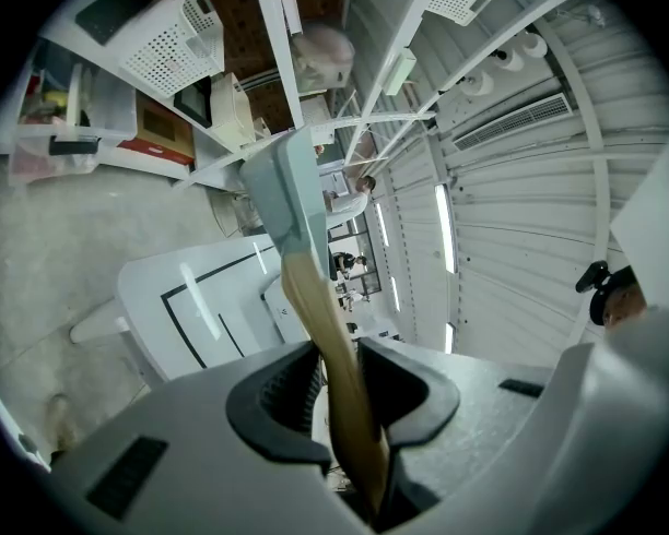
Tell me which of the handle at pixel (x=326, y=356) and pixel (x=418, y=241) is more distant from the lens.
Pixel (x=418, y=241).
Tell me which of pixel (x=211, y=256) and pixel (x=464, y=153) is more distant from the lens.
Pixel (x=464, y=153).
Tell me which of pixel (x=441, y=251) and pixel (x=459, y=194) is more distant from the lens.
Pixel (x=441, y=251).
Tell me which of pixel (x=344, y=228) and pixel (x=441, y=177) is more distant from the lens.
Pixel (x=344, y=228).
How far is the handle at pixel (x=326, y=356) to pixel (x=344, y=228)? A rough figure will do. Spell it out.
Seventeen feet.
